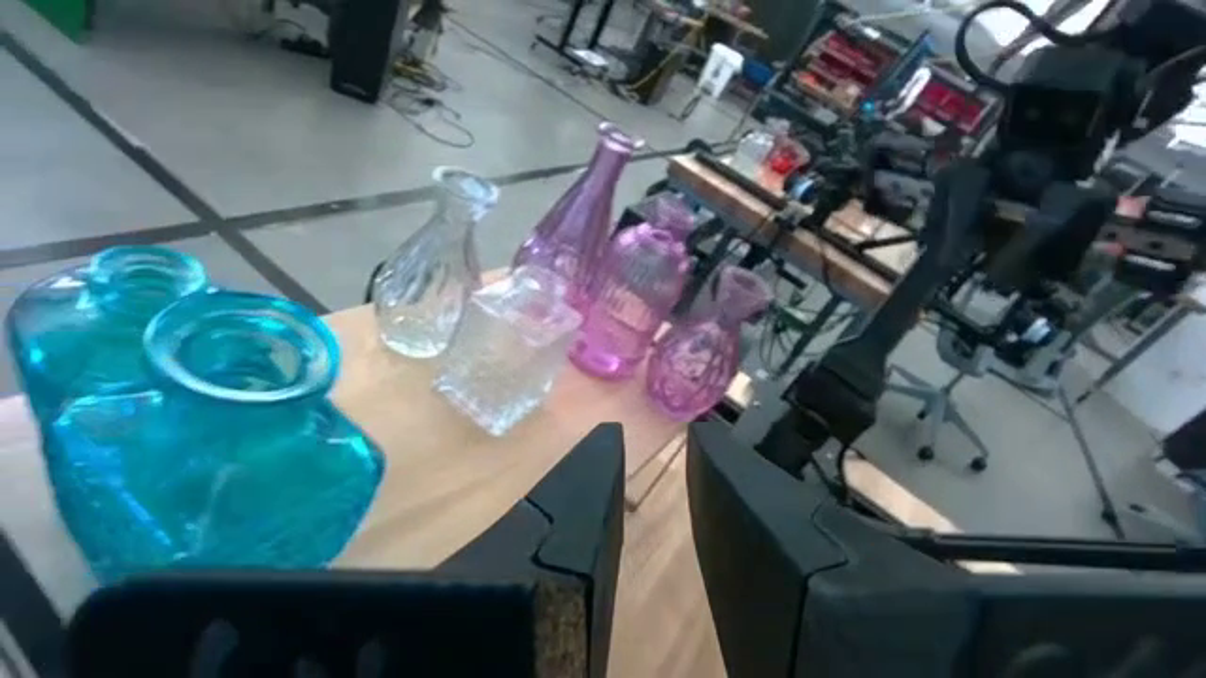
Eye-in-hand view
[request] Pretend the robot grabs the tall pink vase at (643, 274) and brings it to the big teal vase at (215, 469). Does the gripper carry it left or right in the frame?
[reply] left
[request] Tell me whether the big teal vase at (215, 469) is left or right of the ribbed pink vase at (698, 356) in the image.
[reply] left
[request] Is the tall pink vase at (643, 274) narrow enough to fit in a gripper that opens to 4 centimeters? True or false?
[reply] false
